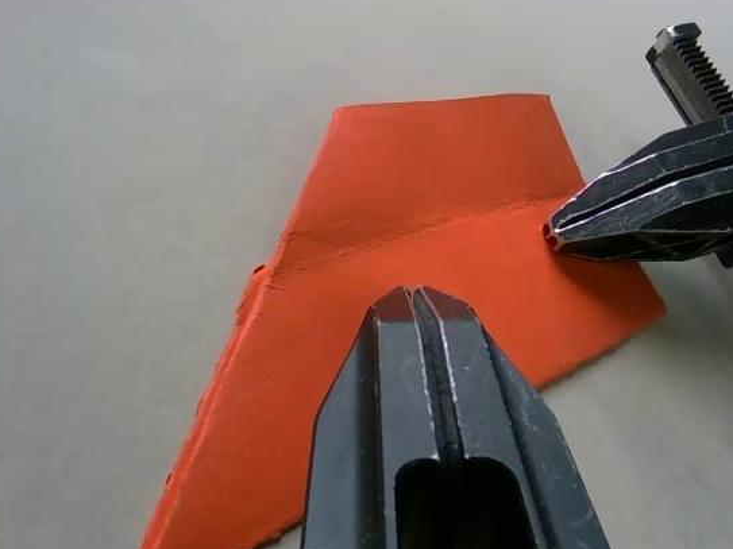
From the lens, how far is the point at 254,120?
12.9 centimetres

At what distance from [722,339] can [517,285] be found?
0.222ft

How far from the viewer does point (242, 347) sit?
0.10m

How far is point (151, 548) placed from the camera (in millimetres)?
77

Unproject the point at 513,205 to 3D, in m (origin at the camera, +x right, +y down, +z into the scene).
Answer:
(0.039, -0.018, 0.141)

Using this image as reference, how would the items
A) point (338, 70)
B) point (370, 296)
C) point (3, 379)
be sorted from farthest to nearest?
point (338, 70), point (370, 296), point (3, 379)

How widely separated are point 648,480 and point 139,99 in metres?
0.14

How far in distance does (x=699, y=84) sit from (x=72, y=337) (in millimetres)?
184

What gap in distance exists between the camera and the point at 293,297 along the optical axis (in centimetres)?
10.1

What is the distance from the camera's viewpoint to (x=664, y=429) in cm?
11.9

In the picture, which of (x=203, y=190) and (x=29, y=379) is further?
(x=203, y=190)

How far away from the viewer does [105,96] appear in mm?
117

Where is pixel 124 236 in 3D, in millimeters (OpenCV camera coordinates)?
(-45, -7, 100)

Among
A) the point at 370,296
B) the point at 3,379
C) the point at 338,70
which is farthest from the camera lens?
the point at 338,70

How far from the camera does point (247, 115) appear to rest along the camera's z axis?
5.09 inches

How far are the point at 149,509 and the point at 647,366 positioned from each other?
0.11 m

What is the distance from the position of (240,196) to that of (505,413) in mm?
75

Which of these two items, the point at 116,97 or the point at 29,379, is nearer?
the point at 29,379

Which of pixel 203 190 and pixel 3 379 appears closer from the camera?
pixel 3 379

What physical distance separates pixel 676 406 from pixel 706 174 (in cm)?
5.6

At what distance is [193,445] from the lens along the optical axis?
0.279ft

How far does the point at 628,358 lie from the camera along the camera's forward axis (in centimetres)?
12.8

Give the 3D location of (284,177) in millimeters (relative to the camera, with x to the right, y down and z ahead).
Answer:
(-19, -22, 122)
